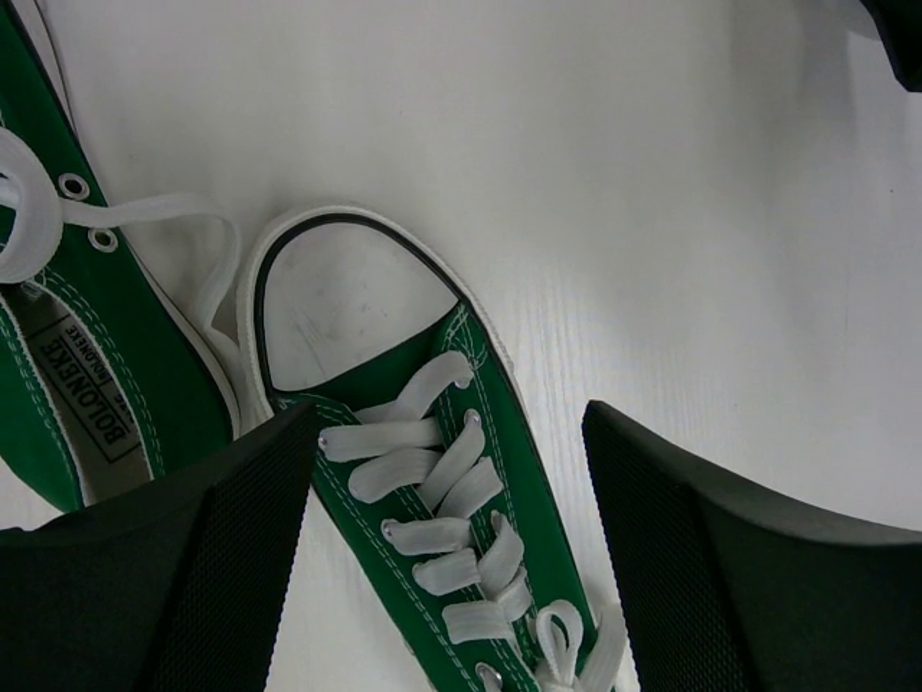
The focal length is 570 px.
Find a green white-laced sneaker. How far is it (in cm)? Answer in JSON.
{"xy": [360, 327], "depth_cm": 18.4}
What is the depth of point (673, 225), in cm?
26.2
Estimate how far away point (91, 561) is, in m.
0.059
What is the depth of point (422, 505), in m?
0.174
